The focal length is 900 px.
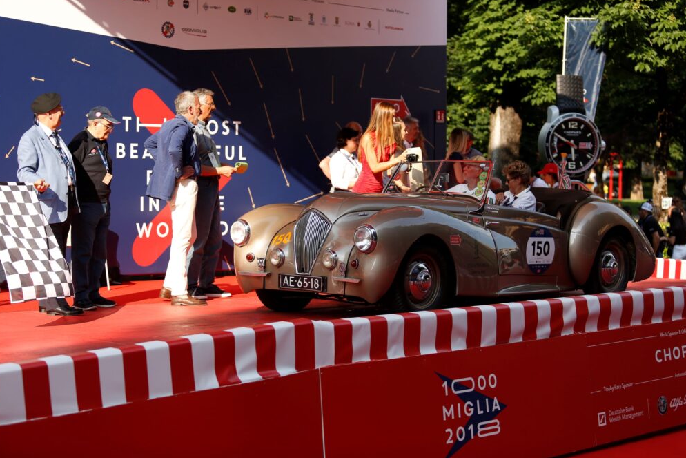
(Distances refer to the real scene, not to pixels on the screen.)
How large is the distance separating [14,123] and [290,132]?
11.9 feet

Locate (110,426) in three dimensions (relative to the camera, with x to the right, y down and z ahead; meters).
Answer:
(-0.89, 0.75, 3.41)

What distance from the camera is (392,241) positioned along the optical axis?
6617 millimetres

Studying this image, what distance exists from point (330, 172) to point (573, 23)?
5.28 meters

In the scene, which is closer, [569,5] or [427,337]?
[427,337]

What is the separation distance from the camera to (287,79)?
12.0 metres

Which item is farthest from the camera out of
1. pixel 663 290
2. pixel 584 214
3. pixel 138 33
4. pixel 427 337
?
pixel 138 33

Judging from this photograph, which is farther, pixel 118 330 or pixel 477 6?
pixel 477 6

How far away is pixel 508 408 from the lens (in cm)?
484

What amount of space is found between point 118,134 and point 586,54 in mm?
7206

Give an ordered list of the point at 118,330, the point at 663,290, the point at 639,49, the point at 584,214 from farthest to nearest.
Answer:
the point at 639,49 > the point at 584,214 > the point at 118,330 > the point at 663,290

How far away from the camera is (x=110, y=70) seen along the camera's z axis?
35.1ft

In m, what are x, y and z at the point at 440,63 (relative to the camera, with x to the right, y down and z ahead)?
(1.47, -2.49, 13.49)

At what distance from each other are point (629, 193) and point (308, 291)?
71169 millimetres

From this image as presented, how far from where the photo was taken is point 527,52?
23.5 meters

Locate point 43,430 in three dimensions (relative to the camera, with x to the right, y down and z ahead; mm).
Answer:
(-1085, 731, 3247)

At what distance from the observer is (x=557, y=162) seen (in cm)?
1241

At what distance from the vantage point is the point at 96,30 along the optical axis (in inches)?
416

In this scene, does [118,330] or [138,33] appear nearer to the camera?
[118,330]

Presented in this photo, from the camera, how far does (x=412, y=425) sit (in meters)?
4.40

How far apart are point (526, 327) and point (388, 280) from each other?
174 centimetres

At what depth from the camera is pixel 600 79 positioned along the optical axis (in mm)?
14119

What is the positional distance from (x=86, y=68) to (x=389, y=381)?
294 inches
